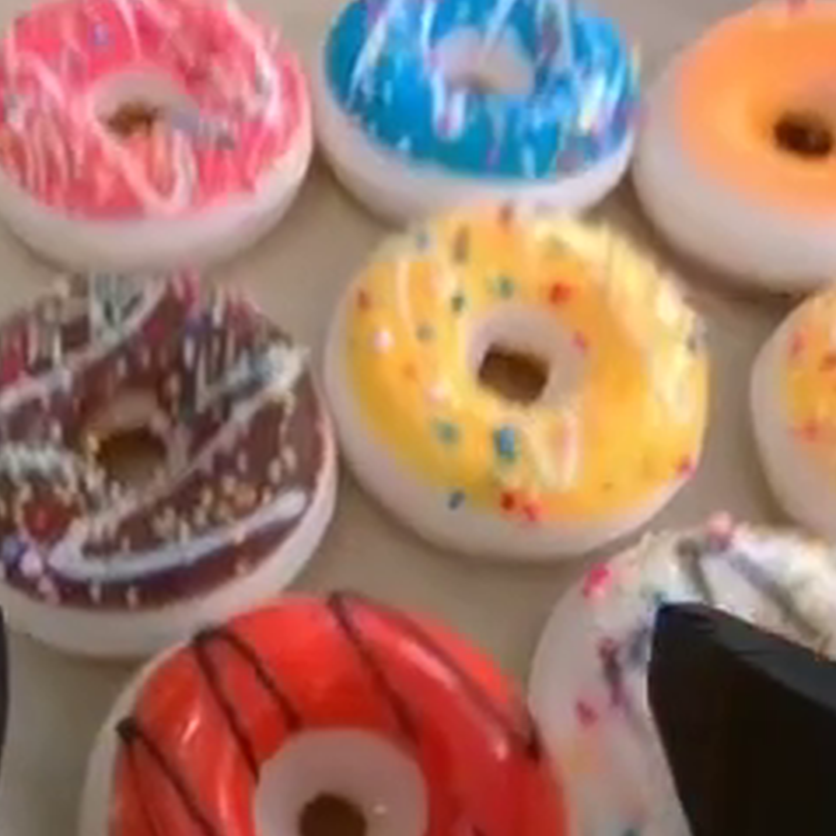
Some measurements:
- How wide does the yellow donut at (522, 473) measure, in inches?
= 1.9
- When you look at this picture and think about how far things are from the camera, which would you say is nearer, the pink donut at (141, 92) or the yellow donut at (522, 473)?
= yellow donut
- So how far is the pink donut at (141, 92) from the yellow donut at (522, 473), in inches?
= 3.1
